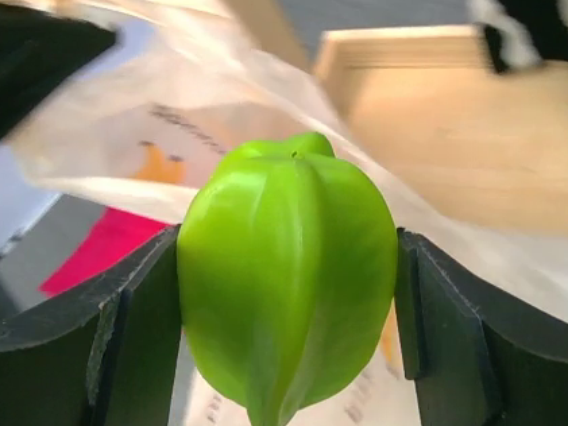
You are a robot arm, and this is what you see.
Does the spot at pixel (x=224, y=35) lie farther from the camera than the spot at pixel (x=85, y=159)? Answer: No.
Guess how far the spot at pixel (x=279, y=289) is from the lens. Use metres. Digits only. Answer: 0.112
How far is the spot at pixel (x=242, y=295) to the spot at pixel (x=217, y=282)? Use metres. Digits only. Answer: 0.007
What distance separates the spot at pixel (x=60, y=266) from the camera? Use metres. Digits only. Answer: 0.639
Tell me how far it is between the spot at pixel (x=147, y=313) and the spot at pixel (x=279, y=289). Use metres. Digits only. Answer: 0.027
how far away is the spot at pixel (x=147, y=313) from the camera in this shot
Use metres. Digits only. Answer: 0.109
